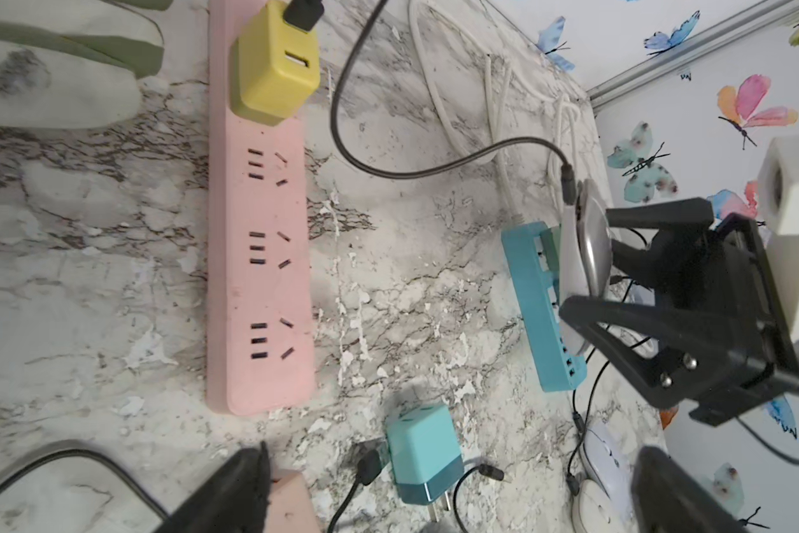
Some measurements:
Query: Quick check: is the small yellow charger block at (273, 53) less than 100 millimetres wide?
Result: Yes.
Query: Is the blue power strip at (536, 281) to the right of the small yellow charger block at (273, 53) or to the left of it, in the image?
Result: right
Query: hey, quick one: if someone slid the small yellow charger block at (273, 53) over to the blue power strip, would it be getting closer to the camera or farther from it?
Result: farther
